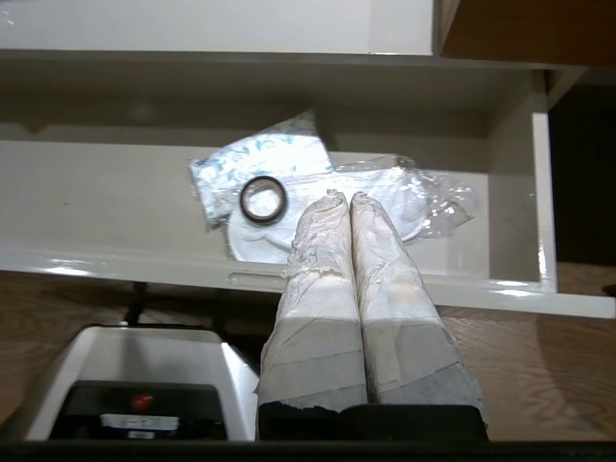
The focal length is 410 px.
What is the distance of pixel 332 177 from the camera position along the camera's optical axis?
564 mm

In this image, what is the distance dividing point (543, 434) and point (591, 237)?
0.470 m

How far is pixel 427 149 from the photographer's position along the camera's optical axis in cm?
61.4

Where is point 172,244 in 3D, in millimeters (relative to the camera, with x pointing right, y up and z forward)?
(-199, -20, 610)

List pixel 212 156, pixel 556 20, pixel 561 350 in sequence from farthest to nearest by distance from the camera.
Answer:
1. pixel 561 350
2. pixel 212 156
3. pixel 556 20

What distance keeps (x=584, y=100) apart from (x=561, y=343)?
626 mm

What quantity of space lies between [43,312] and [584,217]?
1334 mm

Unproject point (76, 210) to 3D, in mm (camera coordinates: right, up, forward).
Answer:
(-355, 32, 633)

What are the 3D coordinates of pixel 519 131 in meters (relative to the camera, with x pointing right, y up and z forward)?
(0.254, 0.120, 0.493)

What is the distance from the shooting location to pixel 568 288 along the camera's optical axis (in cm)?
95.7

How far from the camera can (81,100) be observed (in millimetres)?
670

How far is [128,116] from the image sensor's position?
660mm

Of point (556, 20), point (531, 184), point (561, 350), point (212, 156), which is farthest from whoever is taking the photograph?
point (561, 350)

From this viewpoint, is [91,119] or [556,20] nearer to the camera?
[556,20]

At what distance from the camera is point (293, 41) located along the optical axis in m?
0.430

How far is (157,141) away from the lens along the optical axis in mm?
647

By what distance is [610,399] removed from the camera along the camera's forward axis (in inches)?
35.55

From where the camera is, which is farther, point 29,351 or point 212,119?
point 29,351

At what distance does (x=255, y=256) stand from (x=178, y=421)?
33.4 centimetres

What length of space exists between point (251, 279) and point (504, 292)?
0.751ft

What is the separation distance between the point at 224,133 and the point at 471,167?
1.227ft

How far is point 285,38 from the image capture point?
0.431m

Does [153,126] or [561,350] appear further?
[561,350]
